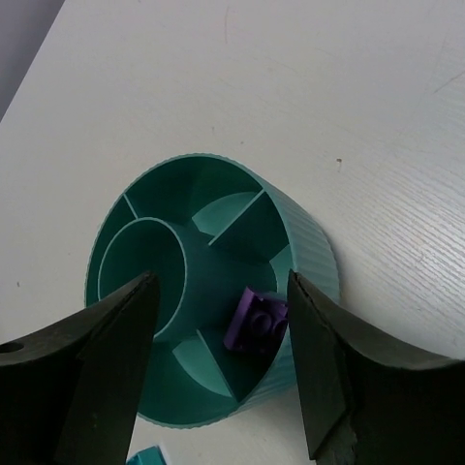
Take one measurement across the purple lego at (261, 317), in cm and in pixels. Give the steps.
Real size ≈ 3.1 cm
Opposite edges: (248, 351), (270, 296)
Size in the image = √((270 − 248)² + (351 − 296)²) = 59 px
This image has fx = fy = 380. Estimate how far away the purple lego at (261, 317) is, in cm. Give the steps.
Distance from the camera = focal length × real size ÷ size in the image = 380 × 3.1 ÷ 59 = 20.0 cm
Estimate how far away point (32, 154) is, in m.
0.51
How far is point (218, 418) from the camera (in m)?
0.18
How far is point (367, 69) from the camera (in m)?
0.27
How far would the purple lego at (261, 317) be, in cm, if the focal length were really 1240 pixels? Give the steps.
Distance from the camera = focal length × real size ÷ size in the image = 1240 × 3.1 ÷ 59 = 65.2 cm
